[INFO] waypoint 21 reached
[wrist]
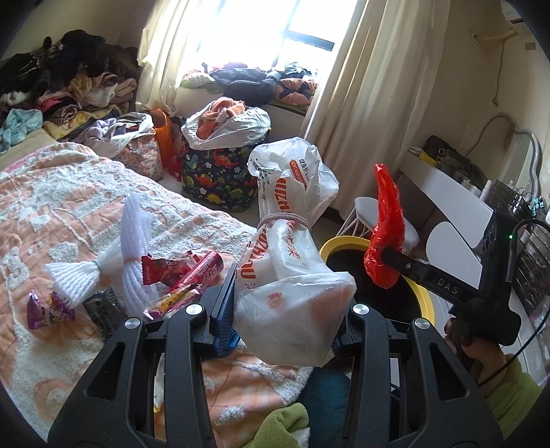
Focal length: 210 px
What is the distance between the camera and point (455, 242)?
About 542 millimeters.

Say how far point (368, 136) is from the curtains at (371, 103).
Around 212 millimeters.

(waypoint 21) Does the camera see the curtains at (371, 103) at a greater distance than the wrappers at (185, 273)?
yes

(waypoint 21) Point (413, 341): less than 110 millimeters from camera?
yes

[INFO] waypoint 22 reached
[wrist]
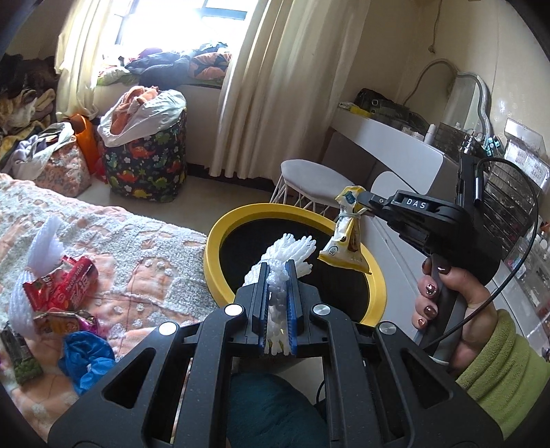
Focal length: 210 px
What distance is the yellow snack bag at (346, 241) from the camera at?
Around 240 millimeters.

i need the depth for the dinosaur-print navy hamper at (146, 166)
It's roughly 906 millimeters from the lens.

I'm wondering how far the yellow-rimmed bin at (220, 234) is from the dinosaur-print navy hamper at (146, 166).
I'd say 896 millimeters.

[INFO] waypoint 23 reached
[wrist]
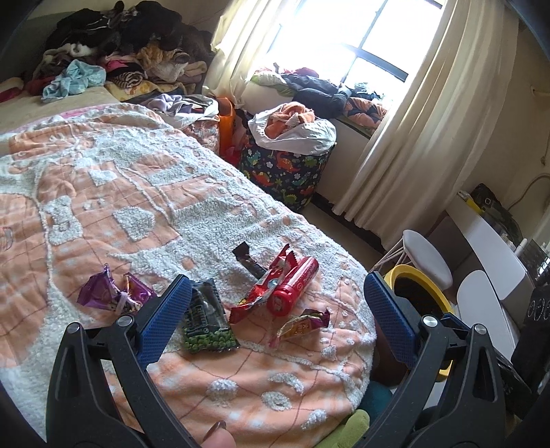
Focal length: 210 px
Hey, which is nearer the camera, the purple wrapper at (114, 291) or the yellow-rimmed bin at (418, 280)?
That's the purple wrapper.

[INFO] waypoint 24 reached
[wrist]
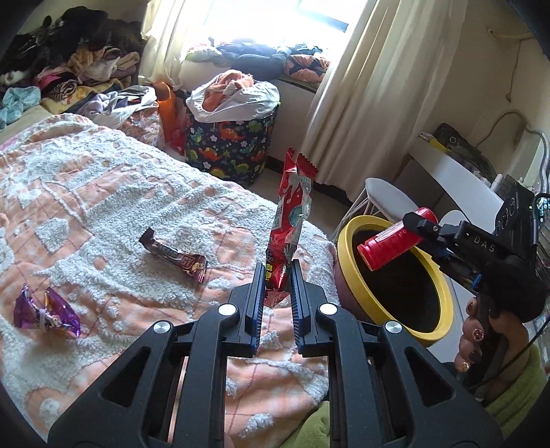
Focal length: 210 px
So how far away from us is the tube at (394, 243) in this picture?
The depth is 191 millimeters.

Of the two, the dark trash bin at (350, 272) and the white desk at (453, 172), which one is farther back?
I'd go with the white desk.

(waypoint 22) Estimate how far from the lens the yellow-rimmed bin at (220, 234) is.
Looks like 282 millimeters.

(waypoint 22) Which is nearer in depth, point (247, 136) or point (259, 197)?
point (247, 136)

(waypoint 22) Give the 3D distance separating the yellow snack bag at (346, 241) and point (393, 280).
Straight line: 433 millimeters.

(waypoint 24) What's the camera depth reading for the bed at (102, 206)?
I'd say 203 millimeters.

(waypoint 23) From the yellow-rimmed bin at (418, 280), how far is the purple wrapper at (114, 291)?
The distance is about 541 millimeters.

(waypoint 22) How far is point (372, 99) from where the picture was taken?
It's roughly 1031 millimeters from the lens.

